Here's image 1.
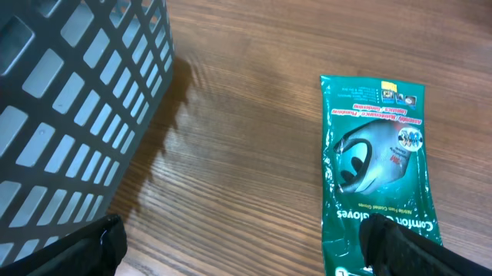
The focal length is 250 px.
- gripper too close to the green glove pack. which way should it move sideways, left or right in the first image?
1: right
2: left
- 2
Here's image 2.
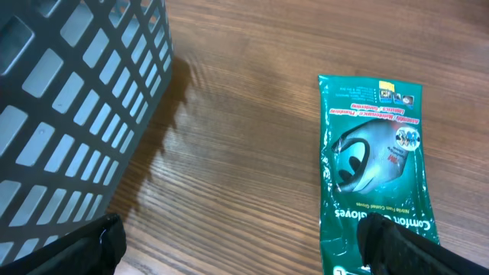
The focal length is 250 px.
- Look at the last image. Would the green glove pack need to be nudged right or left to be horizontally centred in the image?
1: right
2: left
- 2
